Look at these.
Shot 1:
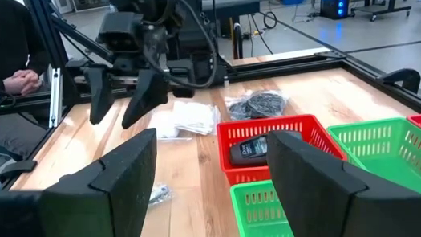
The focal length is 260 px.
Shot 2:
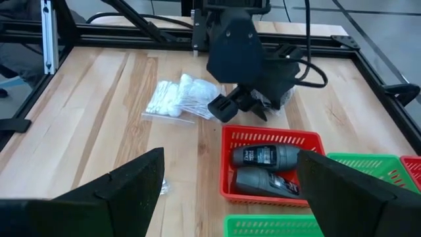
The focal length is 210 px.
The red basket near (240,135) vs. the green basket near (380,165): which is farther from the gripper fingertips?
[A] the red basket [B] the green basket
[B]
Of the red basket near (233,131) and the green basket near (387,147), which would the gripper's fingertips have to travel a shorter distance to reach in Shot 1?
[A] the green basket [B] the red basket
[B]
